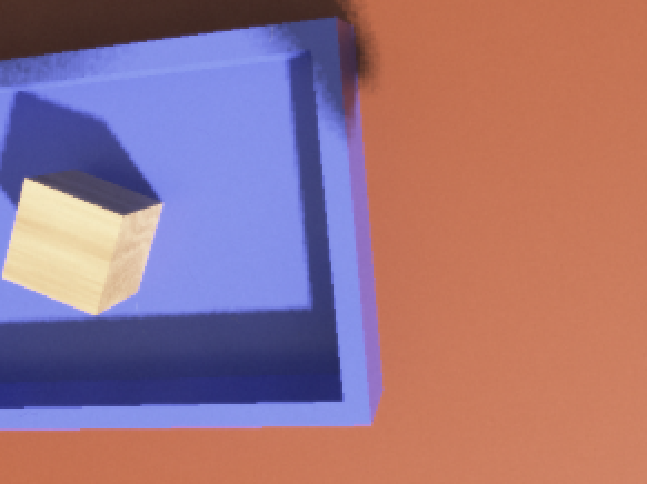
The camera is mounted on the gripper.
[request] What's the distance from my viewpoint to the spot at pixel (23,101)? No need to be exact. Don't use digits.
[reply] nineteen centimetres
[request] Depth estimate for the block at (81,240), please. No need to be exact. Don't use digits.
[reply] seventeen centimetres
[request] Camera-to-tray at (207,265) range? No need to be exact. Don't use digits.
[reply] nineteen centimetres
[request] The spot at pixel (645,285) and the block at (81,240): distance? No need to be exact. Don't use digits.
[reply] twelve centimetres
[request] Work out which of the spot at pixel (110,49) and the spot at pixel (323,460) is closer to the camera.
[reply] the spot at pixel (110,49)
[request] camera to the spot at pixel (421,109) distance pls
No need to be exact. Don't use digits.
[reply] eighteen centimetres
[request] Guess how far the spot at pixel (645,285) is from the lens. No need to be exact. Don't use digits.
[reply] eighteen centimetres
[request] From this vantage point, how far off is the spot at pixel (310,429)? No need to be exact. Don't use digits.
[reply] nineteen centimetres
